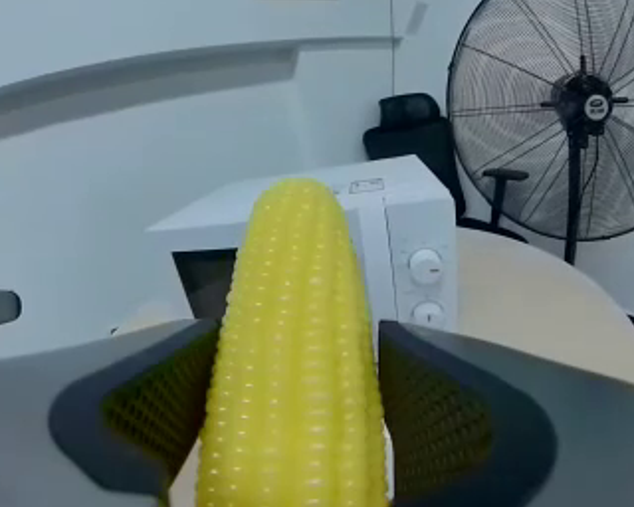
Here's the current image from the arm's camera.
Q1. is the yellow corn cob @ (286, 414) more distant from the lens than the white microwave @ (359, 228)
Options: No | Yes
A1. No

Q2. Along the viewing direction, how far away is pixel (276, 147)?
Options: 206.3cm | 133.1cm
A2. 133.1cm

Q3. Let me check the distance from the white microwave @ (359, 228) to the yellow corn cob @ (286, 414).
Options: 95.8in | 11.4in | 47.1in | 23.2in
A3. 11.4in

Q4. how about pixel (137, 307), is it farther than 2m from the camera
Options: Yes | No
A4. No

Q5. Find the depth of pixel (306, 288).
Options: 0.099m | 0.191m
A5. 0.099m

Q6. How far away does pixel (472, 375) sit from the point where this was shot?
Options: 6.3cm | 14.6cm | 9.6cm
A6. 6.3cm

